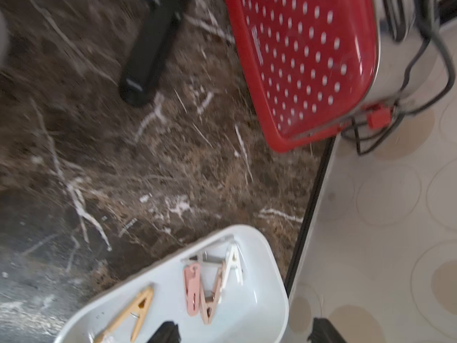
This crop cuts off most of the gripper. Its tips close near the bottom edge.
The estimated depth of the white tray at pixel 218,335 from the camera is 33.8 cm.
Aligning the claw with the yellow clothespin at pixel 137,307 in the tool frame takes 12.9 cm left and 14.7 cm down.
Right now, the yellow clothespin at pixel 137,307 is 23.6 cm from the gripper tips.
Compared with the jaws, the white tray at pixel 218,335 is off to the left.
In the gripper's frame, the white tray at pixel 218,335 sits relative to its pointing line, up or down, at 22.7 cm down.
